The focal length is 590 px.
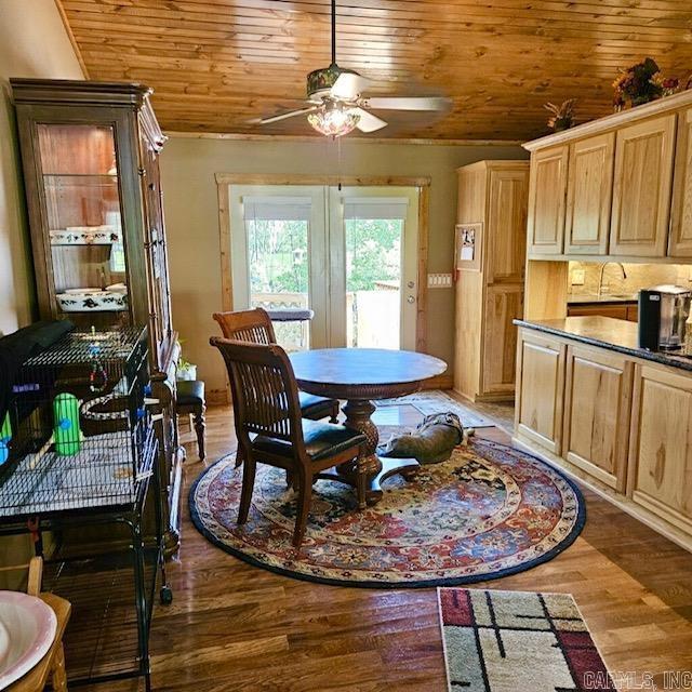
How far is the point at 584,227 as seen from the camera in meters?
3.68

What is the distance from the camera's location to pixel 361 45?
4.07 metres

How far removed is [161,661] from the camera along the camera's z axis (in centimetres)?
214

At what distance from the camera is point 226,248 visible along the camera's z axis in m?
5.46

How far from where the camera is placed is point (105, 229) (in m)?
2.63

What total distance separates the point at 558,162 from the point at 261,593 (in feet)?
10.5

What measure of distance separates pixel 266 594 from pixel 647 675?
147 cm

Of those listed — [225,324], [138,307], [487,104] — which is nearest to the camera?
[138,307]

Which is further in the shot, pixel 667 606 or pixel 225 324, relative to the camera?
pixel 225 324

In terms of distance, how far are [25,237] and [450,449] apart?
110 inches

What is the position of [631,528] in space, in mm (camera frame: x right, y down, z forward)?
(1498, 954, 3111)

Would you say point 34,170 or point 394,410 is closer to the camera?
point 34,170

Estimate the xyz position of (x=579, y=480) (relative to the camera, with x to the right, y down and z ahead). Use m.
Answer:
(1.45, 0.84, 3.69)

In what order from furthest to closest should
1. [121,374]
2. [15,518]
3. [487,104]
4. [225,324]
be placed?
[487,104], [225,324], [121,374], [15,518]

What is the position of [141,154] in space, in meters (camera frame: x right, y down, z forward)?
(-0.91, -0.85, 2.63)

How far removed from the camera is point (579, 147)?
370cm

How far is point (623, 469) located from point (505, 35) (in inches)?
115

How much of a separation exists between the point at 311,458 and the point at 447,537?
2.63 feet

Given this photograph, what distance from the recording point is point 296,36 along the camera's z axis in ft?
12.9

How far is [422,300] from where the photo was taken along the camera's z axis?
6.00 metres

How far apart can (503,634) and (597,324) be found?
2.41 m

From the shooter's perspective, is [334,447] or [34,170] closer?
[34,170]

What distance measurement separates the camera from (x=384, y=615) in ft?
7.87
